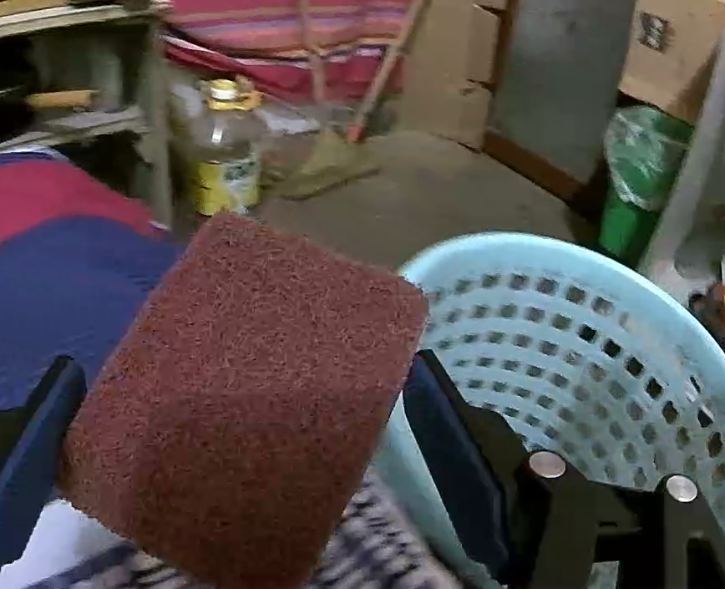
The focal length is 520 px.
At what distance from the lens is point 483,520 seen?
0.08m

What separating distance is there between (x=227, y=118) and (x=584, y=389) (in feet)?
2.94

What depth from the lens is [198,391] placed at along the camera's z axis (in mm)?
98

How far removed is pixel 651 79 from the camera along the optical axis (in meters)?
1.12

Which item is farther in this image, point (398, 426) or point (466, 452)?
point (398, 426)

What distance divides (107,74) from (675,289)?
1196 millimetres

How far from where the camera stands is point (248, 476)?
0.09m

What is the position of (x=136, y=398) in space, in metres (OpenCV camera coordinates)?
(-0.044, 0.022, 0.095)

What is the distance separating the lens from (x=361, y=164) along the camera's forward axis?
1.44 metres

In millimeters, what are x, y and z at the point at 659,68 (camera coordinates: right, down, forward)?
(811, -534, 1092)

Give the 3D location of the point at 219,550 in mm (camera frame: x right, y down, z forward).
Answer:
(-24, 49, 86)

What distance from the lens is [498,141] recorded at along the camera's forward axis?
64.54 inches

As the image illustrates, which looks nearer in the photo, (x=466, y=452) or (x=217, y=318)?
(x=466, y=452)

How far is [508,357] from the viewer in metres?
0.38

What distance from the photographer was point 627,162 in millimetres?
937

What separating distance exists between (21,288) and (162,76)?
58.1 centimetres

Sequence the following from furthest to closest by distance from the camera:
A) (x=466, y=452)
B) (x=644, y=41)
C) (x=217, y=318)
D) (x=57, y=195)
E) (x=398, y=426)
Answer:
(x=644, y=41) → (x=57, y=195) → (x=398, y=426) → (x=217, y=318) → (x=466, y=452)

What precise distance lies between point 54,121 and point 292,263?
748mm

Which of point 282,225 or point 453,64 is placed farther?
point 453,64

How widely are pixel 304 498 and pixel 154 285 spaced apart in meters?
0.19

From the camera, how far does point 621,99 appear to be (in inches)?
48.78

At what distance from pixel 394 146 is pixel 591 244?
27.27 inches

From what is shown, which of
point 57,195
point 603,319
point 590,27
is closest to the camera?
point 57,195
